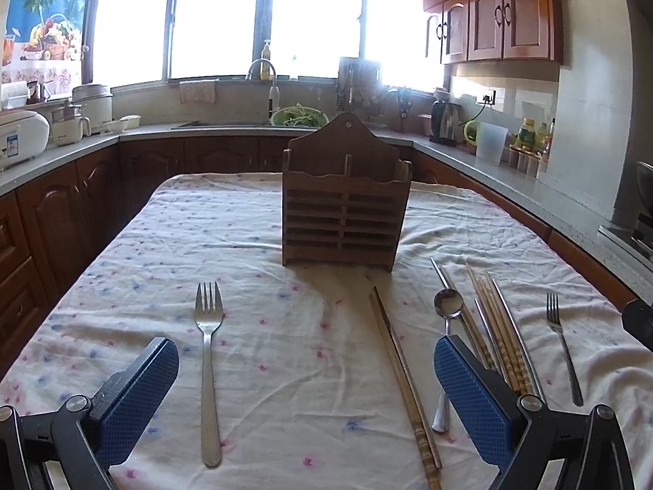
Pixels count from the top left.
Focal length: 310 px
Farther one, the wooden chopstick at pixel (429, 455) or the wooden holder at pixel (345, 182)?
the wooden holder

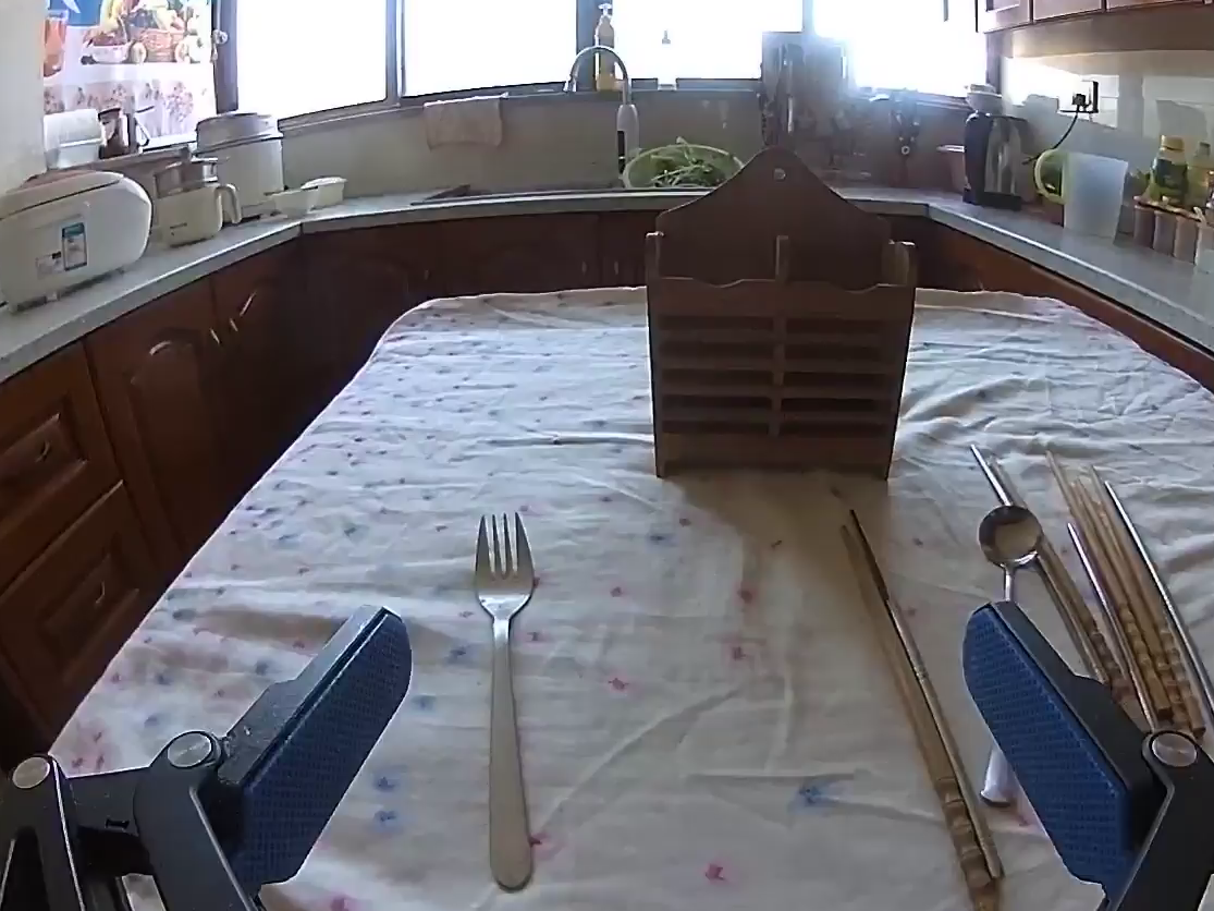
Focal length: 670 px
Farther one, the wooden holder at pixel (777, 287) or the wooden chopstick at pixel (977, 858)?
the wooden holder

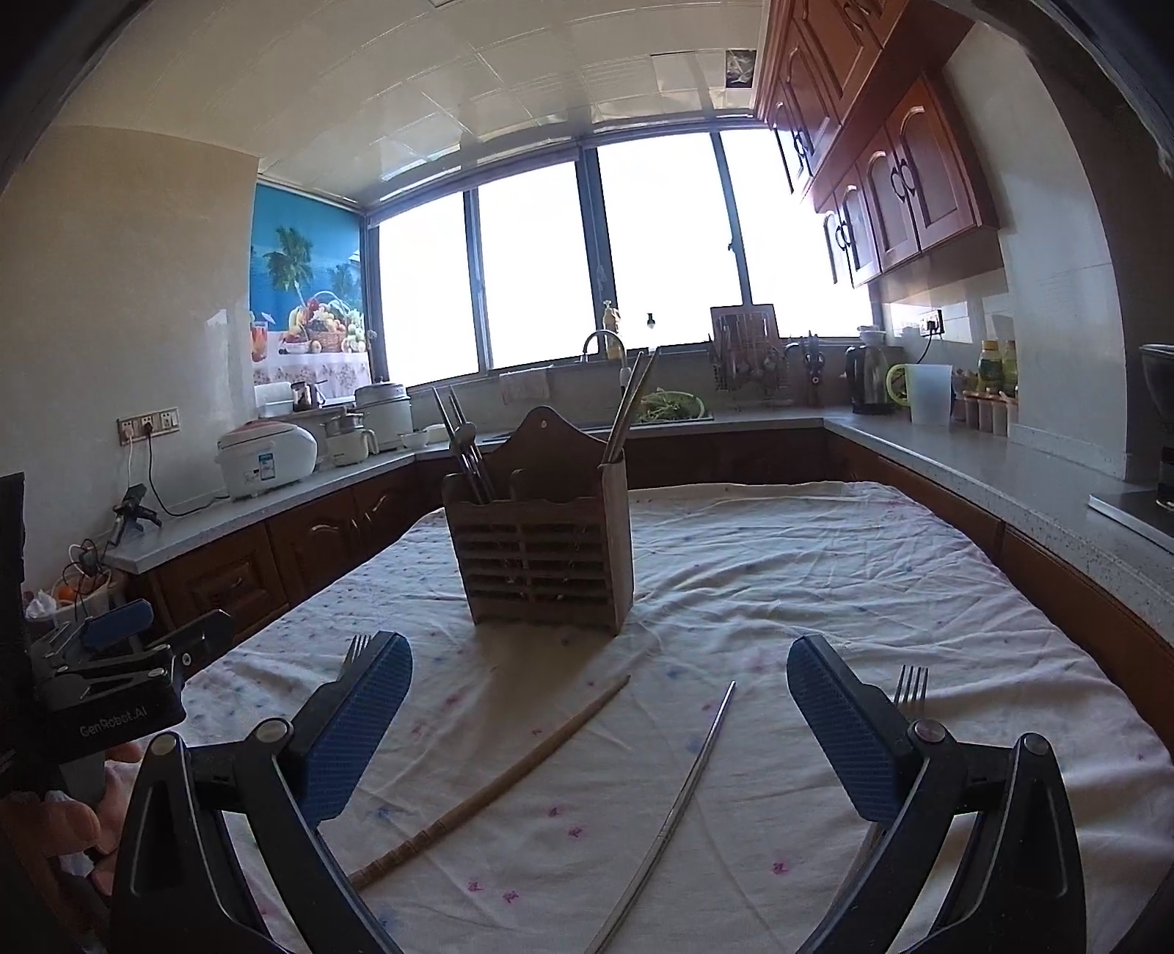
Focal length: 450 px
Farther one, the wooden utensil holder or the fruit poster?
the fruit poster

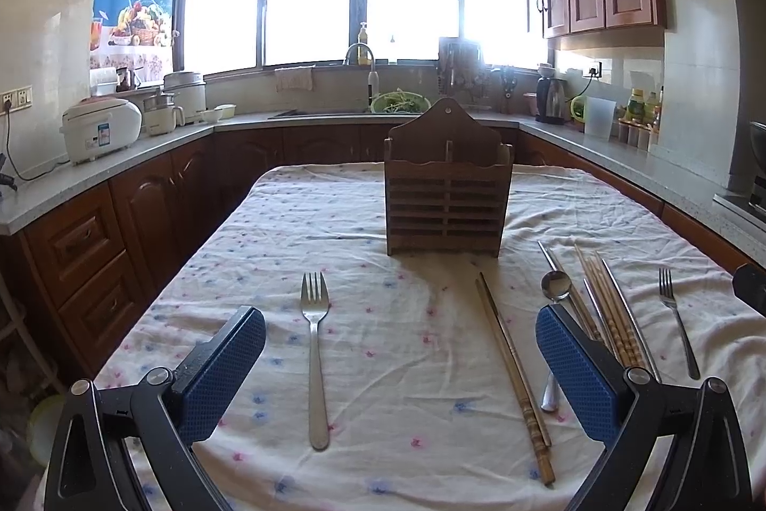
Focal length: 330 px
Farther one, the fork at pixel (314, 294) or the wooden chopstick at pixel (501, 334)?
the fork

